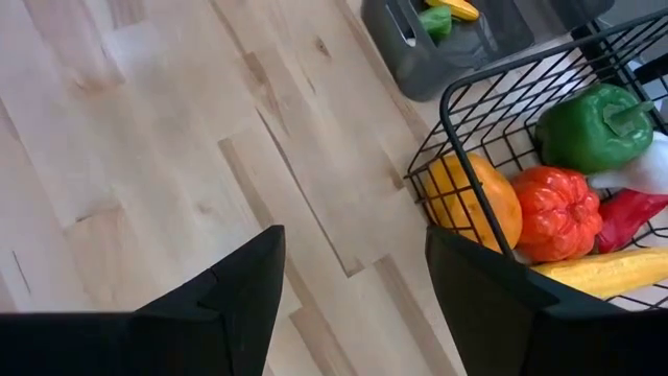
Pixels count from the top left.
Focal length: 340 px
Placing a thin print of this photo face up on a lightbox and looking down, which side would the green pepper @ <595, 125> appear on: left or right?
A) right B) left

A

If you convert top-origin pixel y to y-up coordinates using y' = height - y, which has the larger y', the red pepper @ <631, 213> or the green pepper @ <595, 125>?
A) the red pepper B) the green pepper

B

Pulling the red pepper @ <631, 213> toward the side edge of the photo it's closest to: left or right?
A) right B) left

A

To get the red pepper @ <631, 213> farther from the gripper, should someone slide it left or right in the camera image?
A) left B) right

B

